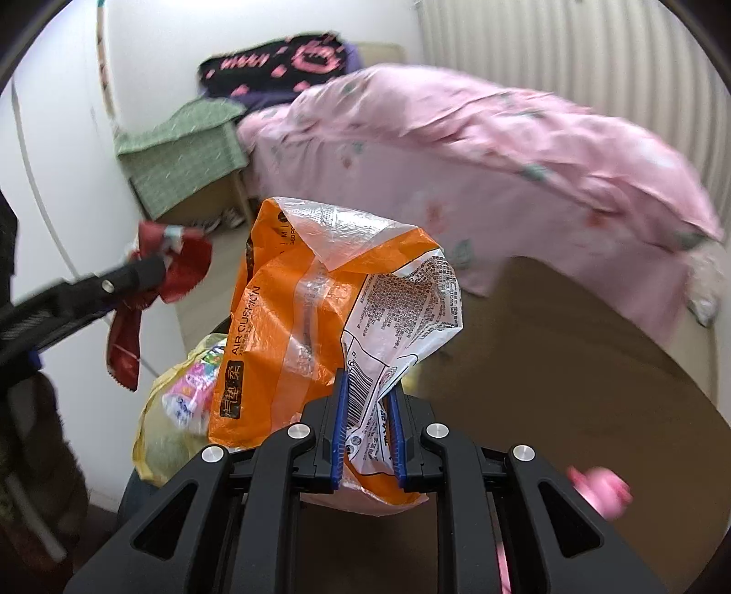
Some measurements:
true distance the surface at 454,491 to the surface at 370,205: 28.3in
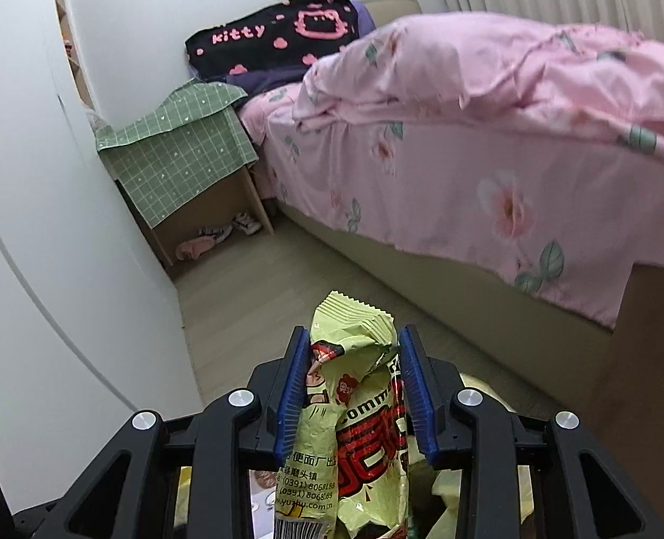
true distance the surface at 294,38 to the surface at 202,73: 20.7in
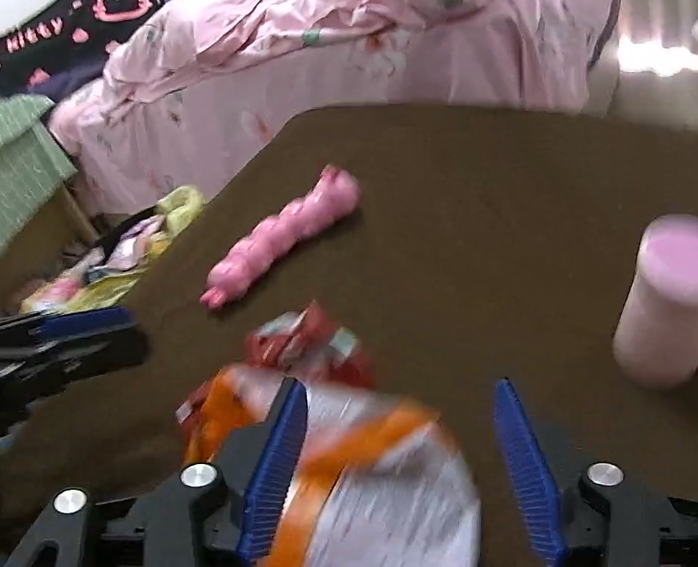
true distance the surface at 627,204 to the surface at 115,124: 52.0in
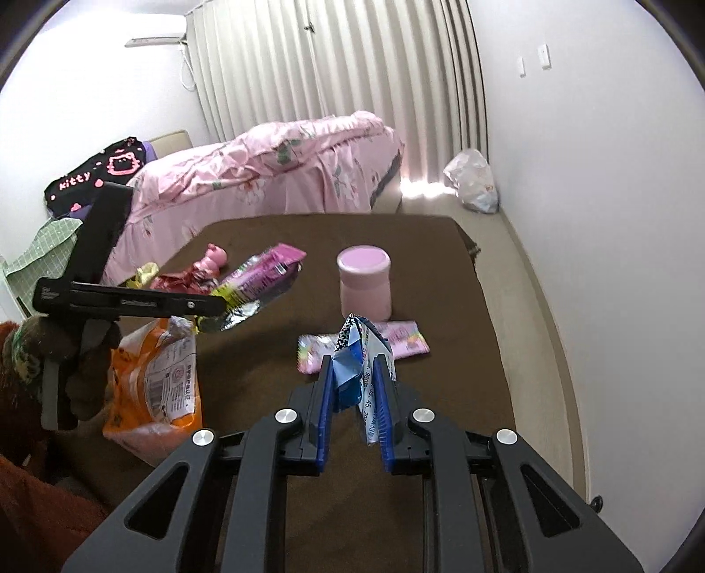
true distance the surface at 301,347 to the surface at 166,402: 5.1in
